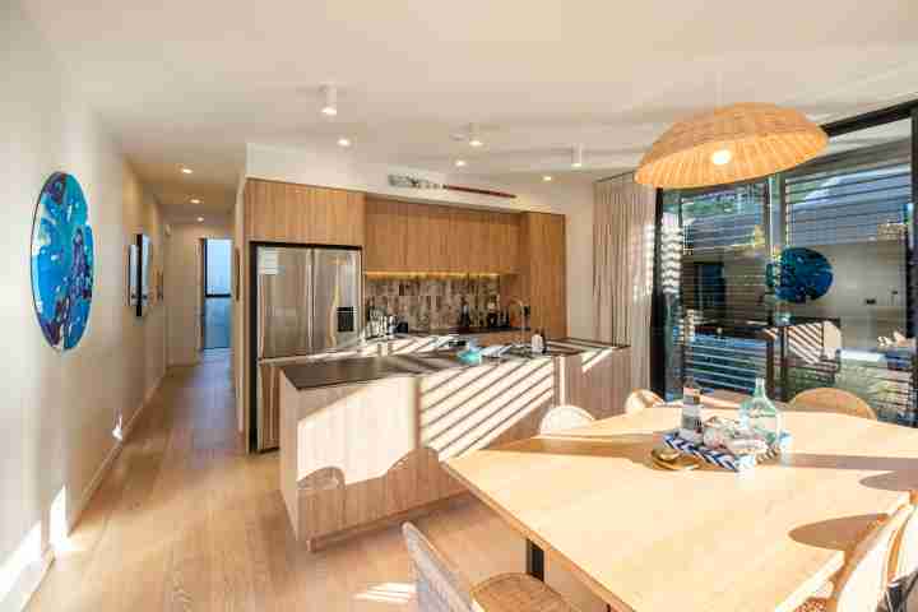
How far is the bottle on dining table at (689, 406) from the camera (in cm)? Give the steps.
Opposite edges: (691, 378), (691, 441)
Actual span ≈ 26.2 cm
Apparent span = 441 - 378 = 63 px
Focal length ≈ 440 px
Depth = focal length · actual span / apparent span = 440 · 26.2 / 63 = 183.0 cm
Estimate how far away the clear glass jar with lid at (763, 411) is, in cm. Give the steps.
Opposite edges: (754, 380), (780, 441)
Actual span ≈ 27.3 cm
Apparent span = √((780 - 754)² + (441 - 380)²) = 66 px
Depth = focal length · actual span / apparent span = 440 · 27.3 / 66 = 182.0 cm
